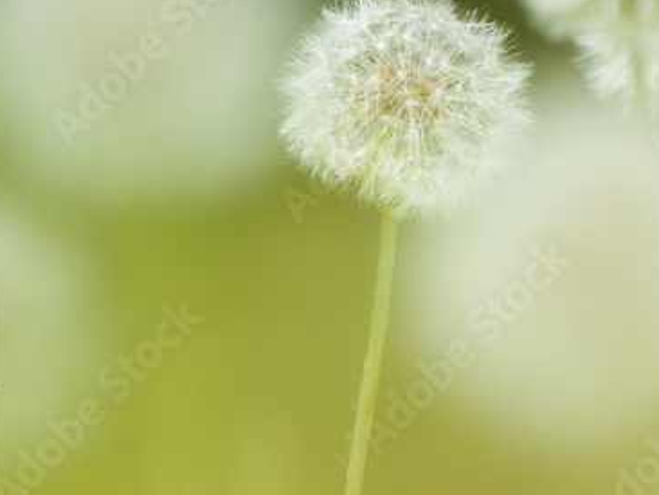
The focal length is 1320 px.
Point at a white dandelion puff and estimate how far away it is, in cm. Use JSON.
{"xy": [404, 99], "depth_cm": 23.2}
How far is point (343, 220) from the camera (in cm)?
24.3
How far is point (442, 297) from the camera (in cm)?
24.0
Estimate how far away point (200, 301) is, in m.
0.246
